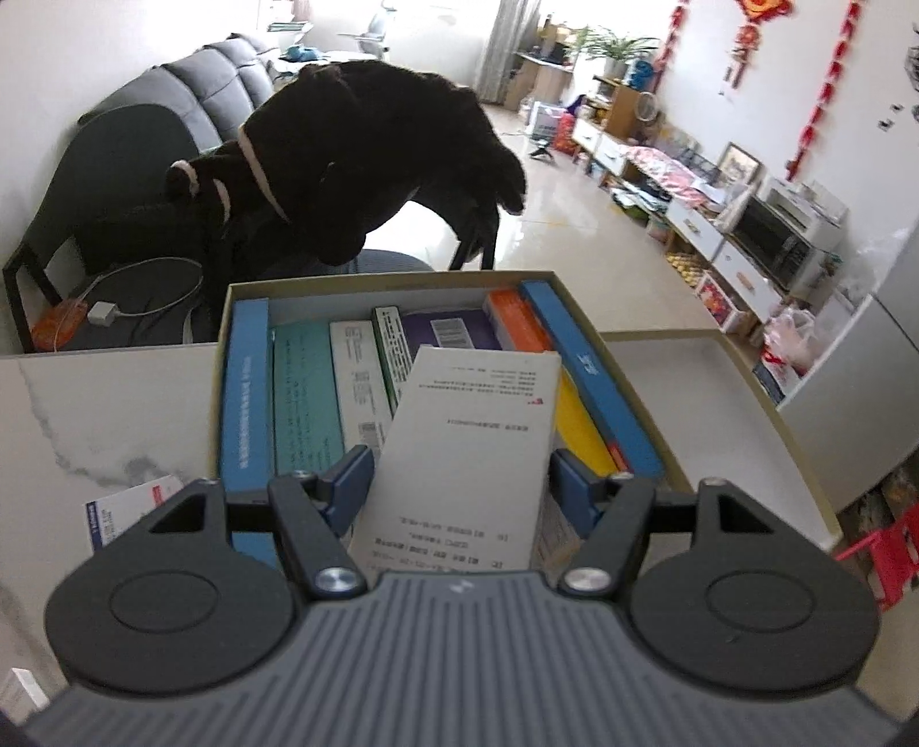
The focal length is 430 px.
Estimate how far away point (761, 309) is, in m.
1.699
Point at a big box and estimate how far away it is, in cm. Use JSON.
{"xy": [397, 280], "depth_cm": 28.7}
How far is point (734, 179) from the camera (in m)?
2.015
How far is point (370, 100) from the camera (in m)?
0.703
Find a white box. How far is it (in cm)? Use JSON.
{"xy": [471, 443], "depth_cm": 13.8}
